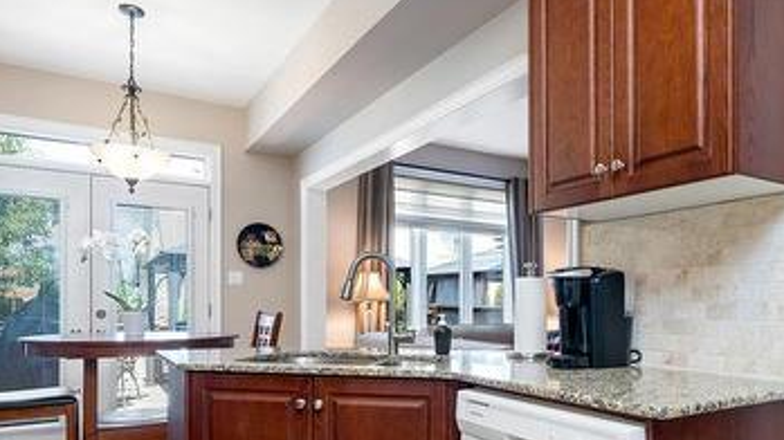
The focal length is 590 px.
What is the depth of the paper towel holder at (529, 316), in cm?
214.5
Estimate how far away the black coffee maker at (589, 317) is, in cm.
184.7
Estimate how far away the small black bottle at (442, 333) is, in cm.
221.5
